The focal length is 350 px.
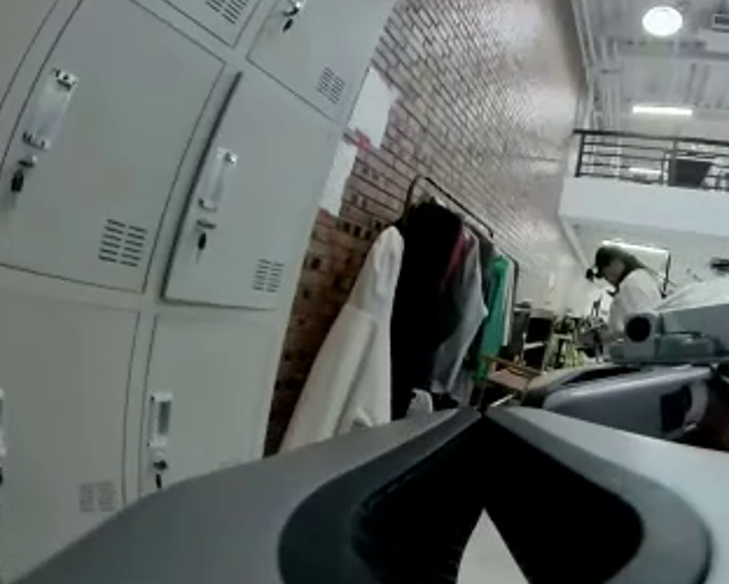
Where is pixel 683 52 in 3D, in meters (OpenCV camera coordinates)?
(4.385, -3.476, 2.965)

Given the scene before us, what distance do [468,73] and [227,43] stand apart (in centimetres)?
185.6

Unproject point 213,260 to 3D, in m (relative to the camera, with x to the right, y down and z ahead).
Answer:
(-0.280, -0.054, 0.666)

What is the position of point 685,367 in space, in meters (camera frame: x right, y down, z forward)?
(0.163, 0.047, 0.135)

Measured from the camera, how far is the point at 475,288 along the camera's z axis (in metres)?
1.439

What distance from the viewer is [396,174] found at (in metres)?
1.671

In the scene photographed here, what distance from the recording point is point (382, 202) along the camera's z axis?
164.5 centimetres

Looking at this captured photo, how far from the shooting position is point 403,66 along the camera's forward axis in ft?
4.881

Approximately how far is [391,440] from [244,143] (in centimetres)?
67.7

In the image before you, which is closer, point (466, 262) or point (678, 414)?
point (678, 414)

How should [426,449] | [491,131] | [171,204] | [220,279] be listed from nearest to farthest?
[426,449] → [171,204] → [220,279] → [491,131]

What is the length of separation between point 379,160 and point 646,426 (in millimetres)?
1585

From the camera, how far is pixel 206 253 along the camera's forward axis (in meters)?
0.652

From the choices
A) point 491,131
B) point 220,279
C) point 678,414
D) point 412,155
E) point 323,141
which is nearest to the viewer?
point 678,414

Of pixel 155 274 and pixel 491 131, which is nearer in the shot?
pixel 155 274

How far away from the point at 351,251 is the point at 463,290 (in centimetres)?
53.0

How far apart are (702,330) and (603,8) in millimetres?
5899

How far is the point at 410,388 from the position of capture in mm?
1451

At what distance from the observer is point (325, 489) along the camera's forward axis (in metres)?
0.072

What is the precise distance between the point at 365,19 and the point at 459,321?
3.599 ft

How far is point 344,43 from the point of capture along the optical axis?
73.0cm

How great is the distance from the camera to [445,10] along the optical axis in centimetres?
157.4

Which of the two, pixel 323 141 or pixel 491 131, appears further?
pixel 491 131
